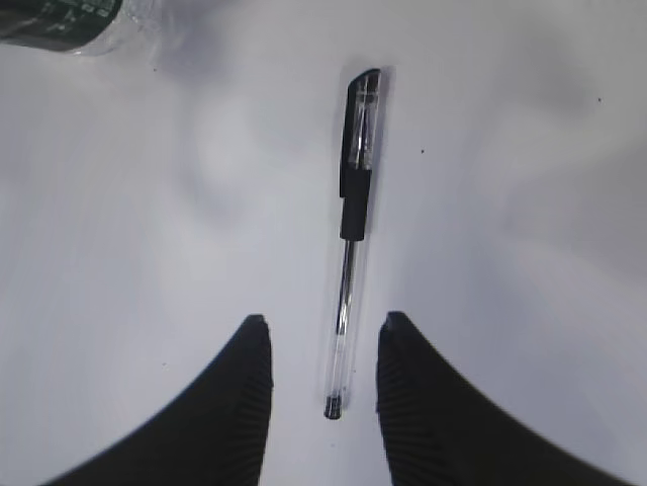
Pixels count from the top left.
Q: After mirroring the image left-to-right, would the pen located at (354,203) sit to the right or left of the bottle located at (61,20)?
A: Left.
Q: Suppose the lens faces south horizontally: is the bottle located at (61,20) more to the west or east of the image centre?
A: East.
